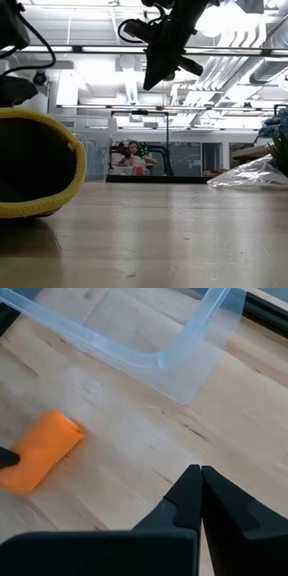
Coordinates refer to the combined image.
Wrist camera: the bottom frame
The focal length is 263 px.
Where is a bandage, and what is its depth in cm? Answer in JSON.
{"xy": [38, 460], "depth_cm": 31.8}
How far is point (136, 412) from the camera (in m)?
0.341
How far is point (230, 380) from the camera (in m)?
0.327
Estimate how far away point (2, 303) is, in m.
0.417
